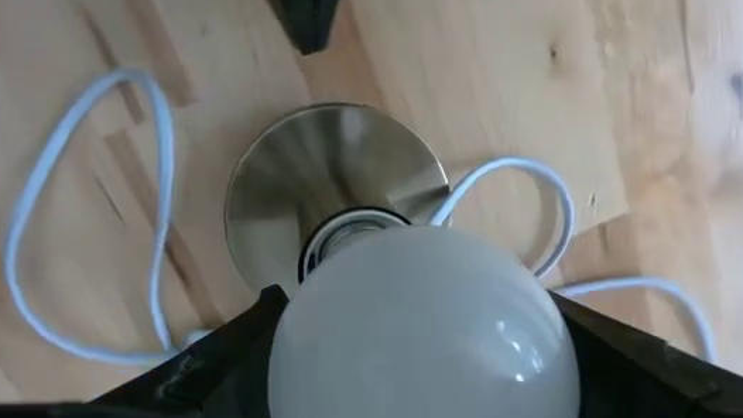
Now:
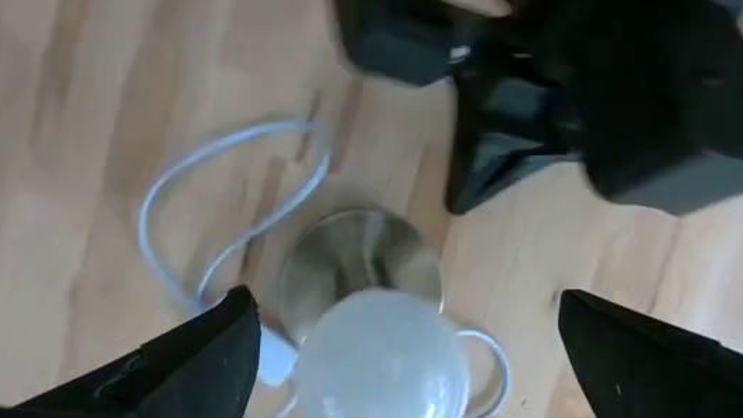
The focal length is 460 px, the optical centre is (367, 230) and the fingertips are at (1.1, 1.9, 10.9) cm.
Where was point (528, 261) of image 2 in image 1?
[488, 22]
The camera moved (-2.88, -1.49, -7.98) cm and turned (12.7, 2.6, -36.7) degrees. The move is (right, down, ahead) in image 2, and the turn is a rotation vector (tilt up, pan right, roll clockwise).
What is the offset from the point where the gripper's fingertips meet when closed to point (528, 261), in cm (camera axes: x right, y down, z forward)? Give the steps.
Same point in image 1: (488, 22)
Lens distortion: small, but the parallax is too slight for a reliable depth
Depth by eye ≈ 29.6 cm
Right of the camera = (x - centre x) · depth / focal length = (528 - 367) · 29.6 / 460 = 10.4 cm
Down from the camera = (y - centre y) · depth / focal length = (261 - 230) · 29.6 / 460 = 2.0 cm
Offset = (right, down, depth) - fingertips = (10.4, 2.0, 29.6) - (1.1, 1.9, 10.9) = (9.3, 0.1, 18.7) cm
Would the fingertips close on that exact spot? no
